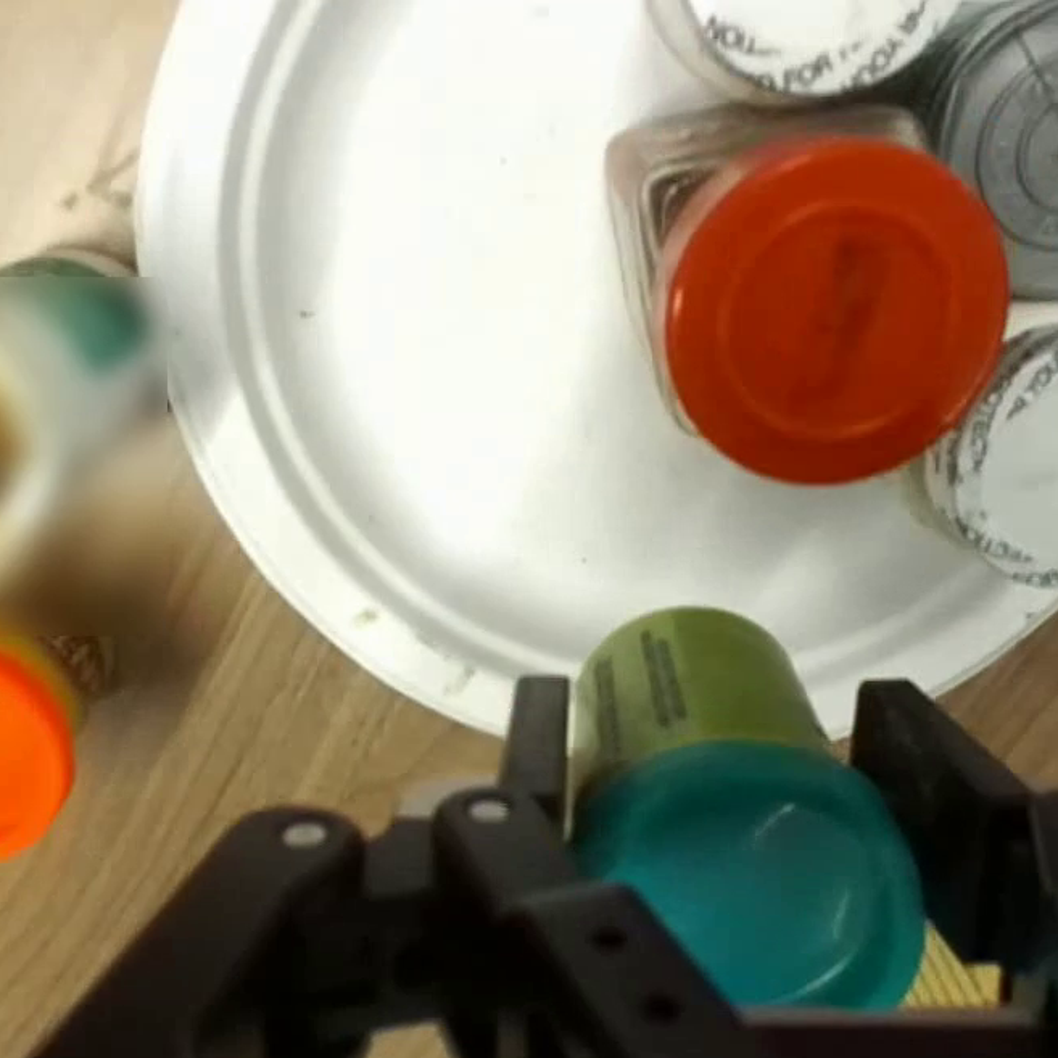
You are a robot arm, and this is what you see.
Query: How far is the green tub seen at (756,870) from me, looking through this camera?
[A] 7 cm
[B] 15 cm
[C] 2 cm
[D] 3 cm
Result: B
Query: How far should the jaws open to grab the red-capped jar seen at (836,308)?
[A] 2 cm
[B] 4 cm
[C] 3 cm
[D] 1 cm
Result: B
Query: What depth would a depth sensor at the camera report for the plate seen at (433,322)?
[A] 26 cm
[B] 18 cm
Result: A
